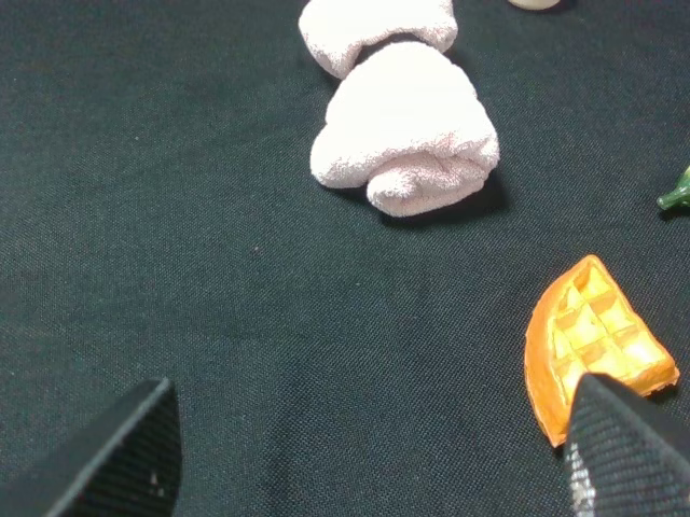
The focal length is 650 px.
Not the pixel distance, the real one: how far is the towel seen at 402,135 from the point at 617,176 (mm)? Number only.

150

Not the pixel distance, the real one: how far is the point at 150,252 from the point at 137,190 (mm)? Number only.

48

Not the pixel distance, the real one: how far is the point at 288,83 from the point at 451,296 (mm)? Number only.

197

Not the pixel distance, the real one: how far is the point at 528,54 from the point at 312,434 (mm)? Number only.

310

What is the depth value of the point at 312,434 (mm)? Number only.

335

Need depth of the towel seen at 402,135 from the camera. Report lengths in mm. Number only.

362

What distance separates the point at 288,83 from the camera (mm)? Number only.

463

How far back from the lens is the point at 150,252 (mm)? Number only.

393

